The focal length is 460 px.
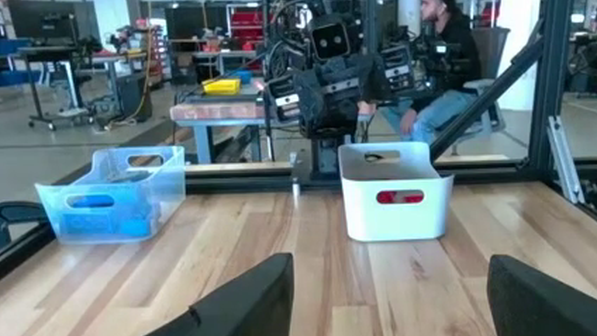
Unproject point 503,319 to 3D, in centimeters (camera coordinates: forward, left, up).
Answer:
(9.1, -4.4, -3.3)

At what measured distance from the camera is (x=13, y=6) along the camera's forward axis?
424.2 centimetres

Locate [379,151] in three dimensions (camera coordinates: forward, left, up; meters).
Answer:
(0.698, -0.126, 0.026)

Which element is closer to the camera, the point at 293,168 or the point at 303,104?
the point at 303,104

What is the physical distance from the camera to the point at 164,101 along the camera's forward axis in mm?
4346

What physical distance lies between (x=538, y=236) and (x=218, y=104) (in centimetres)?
150.1

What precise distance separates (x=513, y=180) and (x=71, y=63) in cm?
442.8

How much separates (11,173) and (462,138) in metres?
3.965

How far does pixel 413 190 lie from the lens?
21.10 inches

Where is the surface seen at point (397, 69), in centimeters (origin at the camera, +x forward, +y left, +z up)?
(54.7, -12.0, 11.8)

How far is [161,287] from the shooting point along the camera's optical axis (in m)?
0.483

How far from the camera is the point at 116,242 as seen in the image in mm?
600

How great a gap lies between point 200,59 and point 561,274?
397.8cm

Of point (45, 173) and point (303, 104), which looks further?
point (45, 173)

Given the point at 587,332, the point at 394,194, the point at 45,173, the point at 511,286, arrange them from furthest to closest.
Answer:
1. the point at 45,173
2. the point at 394,194
3. the point at 511,286
4. the point at 587,332

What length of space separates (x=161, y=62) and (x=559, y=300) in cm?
450.9

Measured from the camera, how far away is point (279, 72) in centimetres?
60.1

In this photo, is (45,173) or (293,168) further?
(45,173)

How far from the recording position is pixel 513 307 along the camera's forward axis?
8.7 centimetres

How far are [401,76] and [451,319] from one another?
29.4 cm

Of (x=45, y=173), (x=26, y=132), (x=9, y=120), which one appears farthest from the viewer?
(x=9, y=120)

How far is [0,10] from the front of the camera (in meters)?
4.288

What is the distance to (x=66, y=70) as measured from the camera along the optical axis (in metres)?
4.416
